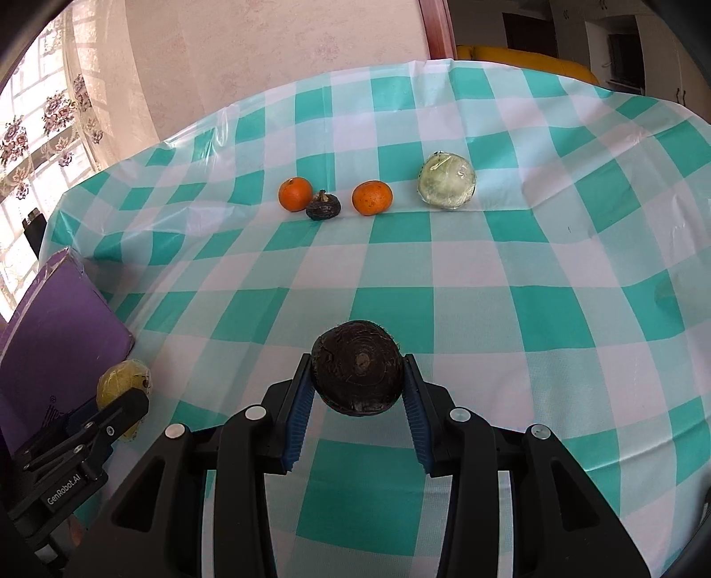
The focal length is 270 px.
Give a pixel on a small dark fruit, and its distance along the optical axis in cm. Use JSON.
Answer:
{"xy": [323, 207], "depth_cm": 28.2}

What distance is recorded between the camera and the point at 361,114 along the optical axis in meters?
0.313

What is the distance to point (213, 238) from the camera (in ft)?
1.090

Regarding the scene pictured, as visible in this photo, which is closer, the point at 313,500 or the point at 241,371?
the point at 313,500

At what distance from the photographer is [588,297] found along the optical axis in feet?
0.502

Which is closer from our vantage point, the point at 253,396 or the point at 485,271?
the point at 253,396

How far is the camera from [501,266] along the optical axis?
194 millimetres

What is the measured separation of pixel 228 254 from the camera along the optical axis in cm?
28.9

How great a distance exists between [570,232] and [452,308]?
158 mm

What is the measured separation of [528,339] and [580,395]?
5.1 centimetres

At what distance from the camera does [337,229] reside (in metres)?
0.275

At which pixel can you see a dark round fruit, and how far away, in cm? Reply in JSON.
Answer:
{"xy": [358, 376], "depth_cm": 10.7}

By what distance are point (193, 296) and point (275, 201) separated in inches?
7.05

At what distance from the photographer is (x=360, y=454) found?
12.1 cm

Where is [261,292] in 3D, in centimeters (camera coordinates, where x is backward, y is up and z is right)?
(-22.7, 0.2, -8.3)

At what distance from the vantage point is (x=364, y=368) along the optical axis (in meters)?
0.108

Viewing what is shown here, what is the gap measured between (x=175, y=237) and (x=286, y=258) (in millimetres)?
229

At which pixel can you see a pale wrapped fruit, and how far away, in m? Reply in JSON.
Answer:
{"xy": [447, 187], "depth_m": 0.248}

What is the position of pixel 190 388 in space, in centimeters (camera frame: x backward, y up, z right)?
(-16.5, -6.8, -12.2)

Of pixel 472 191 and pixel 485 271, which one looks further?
pixel 472 191
